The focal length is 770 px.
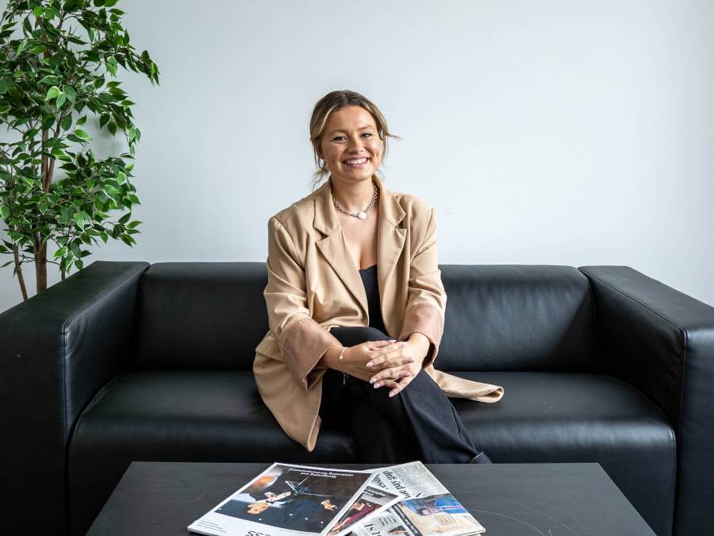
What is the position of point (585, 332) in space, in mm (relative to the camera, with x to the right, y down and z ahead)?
(736, 207, 2468)

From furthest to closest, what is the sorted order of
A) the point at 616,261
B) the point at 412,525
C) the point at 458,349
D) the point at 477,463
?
the point at 616,261, the point at 458,349, the point at 477,463, the point at 412,525

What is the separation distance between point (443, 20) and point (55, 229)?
1.53m

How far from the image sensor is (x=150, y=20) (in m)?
2.74

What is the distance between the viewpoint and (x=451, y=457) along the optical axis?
6.01 ft

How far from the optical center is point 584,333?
8.09 feet

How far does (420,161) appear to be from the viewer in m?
2.83

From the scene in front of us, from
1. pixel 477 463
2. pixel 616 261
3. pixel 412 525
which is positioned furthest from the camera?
pixel 616 261

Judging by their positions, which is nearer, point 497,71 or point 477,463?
point 477,463

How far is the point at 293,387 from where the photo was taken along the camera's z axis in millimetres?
2014

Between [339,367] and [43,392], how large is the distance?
2.41ft

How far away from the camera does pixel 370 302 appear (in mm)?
2191

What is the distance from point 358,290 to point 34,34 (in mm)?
1314

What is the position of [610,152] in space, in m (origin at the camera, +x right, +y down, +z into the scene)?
(0.93, -0.42, 2.82)

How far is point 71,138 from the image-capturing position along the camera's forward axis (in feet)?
8.11

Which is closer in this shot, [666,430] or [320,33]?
[666,430]

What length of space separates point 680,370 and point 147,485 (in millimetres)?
1330

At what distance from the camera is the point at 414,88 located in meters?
2.79

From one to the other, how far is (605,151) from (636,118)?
0.16m

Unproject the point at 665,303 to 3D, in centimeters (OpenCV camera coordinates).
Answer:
(88, 10, 218)

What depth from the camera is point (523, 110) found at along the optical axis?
2.80m

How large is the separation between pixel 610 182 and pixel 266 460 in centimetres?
167

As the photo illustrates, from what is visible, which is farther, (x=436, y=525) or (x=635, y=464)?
(x=635, y=464)
